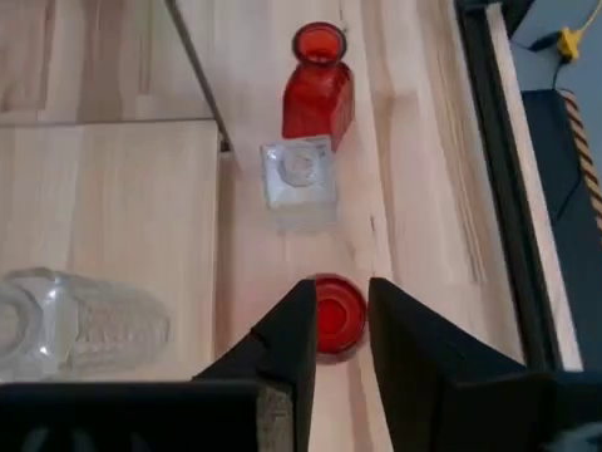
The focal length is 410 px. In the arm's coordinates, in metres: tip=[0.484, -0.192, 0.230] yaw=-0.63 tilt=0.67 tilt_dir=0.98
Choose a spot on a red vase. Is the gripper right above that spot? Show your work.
Red vase: pixel (319, 89)
Spot straight below the gripper: (329, 328)
Offset right in the picture ≈ -0.004 m
Offset up in the picture ≈ 0.170 m
Picture right, in the arm's axes = (cos(yaw), sin(yaw)) = (cos(-0.63), sin(-0.63)) = (0.808, -0.589)
Picture up, in the arm's axes = (-sin(yaw), cos(yaw)) = (0.589, 0.808)
Move = offset right × picture right + offset up × picture up = -0.004 × (0.808, -0.589) + 0.170 × (0.589, 0.808) = (0.097, 0.140) m
New position = tip + move = (0.484, -0.192) + (0.097, 0.140) = (0.581, -0.052) m
Length of the move = √(0.097² + 0.140²) = 0.170 m
Lined up (within 0.02 m)? 0.170 ≥ 0.02, so no
